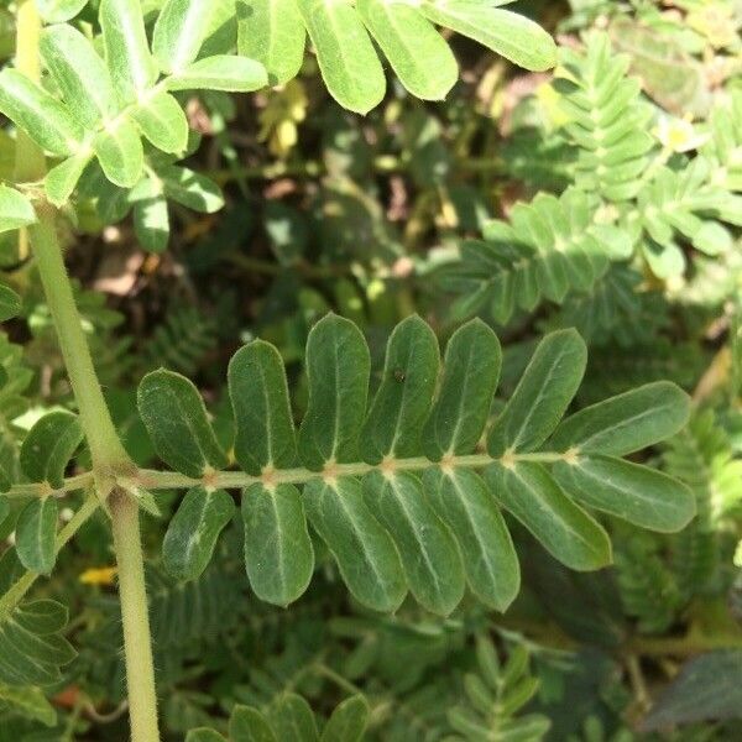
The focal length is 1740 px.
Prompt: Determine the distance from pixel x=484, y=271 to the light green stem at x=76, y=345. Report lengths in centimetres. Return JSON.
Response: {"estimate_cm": 5.5}

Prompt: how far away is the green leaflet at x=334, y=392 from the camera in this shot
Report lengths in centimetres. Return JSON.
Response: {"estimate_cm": 14.7}

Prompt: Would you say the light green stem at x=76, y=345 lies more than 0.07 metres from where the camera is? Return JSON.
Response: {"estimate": true}

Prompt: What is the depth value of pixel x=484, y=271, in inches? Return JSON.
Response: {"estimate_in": 7.3}

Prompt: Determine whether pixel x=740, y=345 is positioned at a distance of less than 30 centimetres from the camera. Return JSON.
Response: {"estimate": true}

